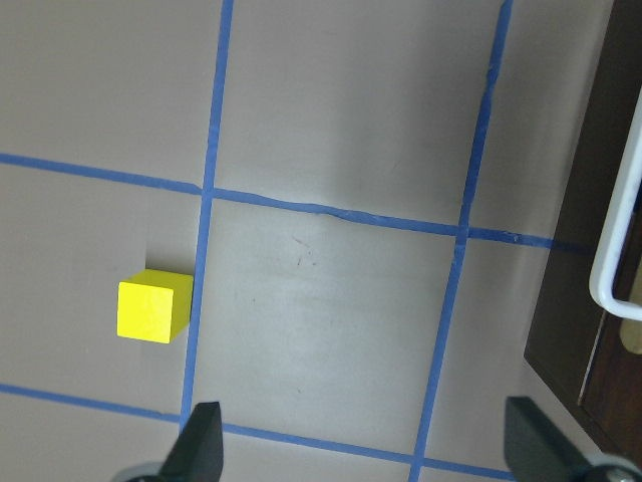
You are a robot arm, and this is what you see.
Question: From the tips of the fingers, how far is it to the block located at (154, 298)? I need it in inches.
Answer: 11.6 in

